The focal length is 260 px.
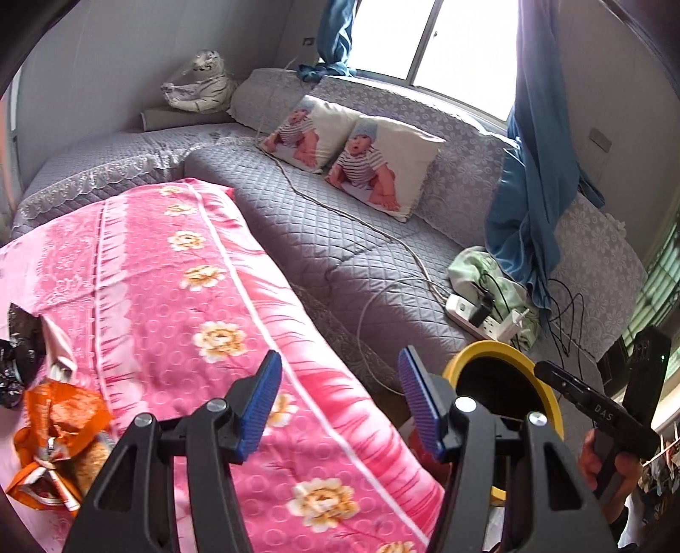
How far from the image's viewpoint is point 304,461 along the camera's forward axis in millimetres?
169

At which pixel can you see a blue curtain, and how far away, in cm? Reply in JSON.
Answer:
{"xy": [536, 179], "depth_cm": 64.1}

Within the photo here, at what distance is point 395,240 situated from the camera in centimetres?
77.4

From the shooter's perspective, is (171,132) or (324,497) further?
(171,132)

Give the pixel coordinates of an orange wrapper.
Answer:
(55,426)

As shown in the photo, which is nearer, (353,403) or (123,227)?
(353,403)

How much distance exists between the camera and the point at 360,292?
1.893 ft

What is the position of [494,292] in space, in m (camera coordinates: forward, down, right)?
(0.584, 0.007, 0.390)

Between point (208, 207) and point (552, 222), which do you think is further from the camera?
point (552, 222)

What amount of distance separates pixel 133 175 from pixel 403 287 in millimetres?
1204

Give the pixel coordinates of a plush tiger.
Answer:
[200,81]

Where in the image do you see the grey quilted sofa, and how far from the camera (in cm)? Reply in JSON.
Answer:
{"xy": [323, 238], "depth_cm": 64.8}

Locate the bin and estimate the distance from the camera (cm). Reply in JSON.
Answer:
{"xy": [553, 400], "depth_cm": 31.6}

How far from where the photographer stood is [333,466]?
172mm

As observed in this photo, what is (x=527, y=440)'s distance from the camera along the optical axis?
2.13 inches

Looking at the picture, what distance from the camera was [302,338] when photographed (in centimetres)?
27.8

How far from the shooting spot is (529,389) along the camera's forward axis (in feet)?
1.170

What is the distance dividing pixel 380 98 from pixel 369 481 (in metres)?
1.373

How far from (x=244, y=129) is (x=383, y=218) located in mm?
1218

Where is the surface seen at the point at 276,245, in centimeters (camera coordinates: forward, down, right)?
(65.4, -11.3, -16.5)

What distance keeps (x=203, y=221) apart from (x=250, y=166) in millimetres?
675

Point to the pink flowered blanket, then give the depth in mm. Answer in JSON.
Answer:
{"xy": [179, 298], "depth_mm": 242}

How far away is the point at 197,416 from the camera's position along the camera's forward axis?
0.065m
